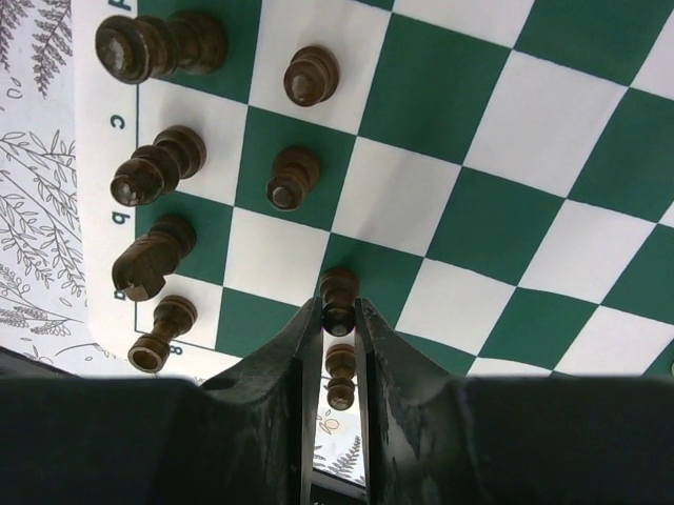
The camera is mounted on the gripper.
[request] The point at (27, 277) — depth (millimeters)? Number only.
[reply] 178
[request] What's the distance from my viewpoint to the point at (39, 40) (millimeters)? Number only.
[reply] 131
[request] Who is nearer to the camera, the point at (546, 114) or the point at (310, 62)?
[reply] point at (310, 62)
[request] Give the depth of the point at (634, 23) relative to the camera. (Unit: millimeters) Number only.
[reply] 115
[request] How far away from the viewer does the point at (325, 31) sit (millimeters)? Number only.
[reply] 122
